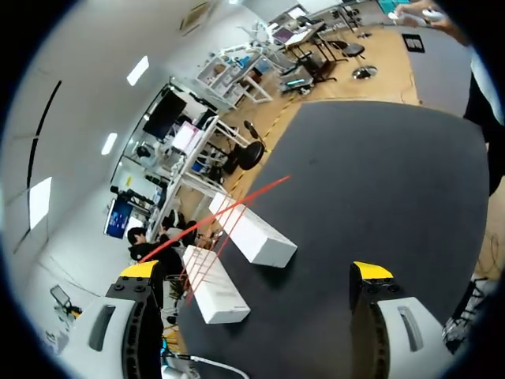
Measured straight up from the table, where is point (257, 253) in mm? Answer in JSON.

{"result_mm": 108}

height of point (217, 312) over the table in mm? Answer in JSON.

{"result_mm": 102}

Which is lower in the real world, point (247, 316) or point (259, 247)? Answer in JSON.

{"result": "point (247, 316)"}

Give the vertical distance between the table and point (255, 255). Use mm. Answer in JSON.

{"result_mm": 109}

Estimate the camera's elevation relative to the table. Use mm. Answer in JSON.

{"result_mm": 338}

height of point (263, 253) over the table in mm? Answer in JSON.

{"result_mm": 94}

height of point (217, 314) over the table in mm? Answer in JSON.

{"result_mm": 99}

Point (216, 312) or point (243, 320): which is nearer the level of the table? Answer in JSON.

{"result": "point (243, 320)"}

